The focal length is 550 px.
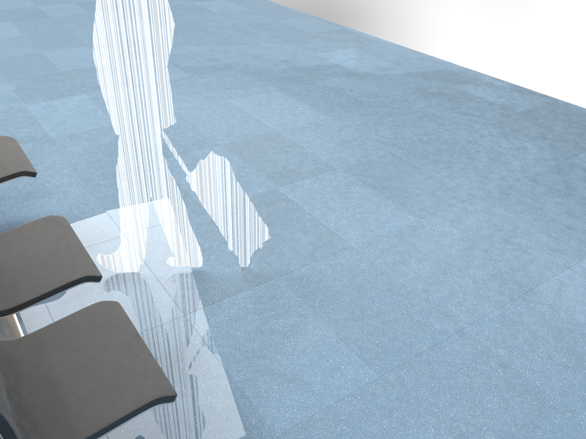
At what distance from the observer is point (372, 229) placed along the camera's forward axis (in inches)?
120

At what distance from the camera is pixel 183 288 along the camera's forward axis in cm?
258

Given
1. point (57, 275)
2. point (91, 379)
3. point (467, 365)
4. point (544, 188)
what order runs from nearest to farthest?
point (91, 379) → point (57, 275) → point (467, 365) → point (544, 188)

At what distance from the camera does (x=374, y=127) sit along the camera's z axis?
14.0 ft

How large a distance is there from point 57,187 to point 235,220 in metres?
1.41

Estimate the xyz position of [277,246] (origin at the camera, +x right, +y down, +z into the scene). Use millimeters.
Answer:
(-83, 145, 2884)

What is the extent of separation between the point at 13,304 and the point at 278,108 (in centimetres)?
305

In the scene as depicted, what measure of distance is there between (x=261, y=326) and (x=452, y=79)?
3.85 metres

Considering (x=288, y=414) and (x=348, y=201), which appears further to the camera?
(x=348, y=201)

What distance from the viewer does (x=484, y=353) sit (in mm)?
2293

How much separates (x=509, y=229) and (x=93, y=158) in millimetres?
2669

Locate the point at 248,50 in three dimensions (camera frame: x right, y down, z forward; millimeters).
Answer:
(-487, -1842, 5952)

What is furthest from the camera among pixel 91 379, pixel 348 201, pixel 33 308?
pixel 348 201

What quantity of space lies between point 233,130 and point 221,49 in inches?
86.7

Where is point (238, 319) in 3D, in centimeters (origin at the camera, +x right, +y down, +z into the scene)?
(-24, 44, 241)

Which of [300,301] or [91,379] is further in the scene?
[300,301]

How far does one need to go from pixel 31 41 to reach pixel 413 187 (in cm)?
477

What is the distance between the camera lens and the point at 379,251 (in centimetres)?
288

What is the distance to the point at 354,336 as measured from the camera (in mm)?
2351

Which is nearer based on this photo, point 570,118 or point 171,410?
point 171,410

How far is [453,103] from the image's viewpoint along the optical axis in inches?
187

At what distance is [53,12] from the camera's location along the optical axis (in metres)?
7.17

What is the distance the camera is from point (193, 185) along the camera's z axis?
2.45 m
